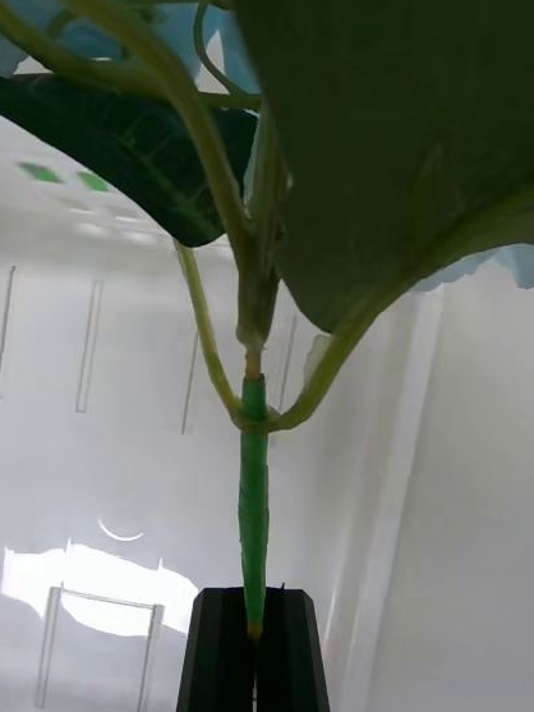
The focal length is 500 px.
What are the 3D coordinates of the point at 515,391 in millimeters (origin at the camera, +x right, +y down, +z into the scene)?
(142, 20, 287)

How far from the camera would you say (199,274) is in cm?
27.5

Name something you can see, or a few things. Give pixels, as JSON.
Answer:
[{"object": "blue hydrangea stem", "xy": [251, 506]}]

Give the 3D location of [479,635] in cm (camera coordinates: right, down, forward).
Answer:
(12.6, 16.6, 29.7)

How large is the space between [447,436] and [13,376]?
0.249 metres

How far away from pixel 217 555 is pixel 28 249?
0.663 ft

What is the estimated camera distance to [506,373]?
0.287m

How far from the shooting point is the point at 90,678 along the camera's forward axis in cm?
28.9

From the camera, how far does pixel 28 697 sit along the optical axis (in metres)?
0.290

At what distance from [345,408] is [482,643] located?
16.4 centimetres

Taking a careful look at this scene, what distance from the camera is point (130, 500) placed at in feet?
0.929

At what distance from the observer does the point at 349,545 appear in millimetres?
290

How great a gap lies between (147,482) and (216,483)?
0.128ft

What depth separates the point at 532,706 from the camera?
0.984 feet

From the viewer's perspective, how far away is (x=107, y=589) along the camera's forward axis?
0.286m
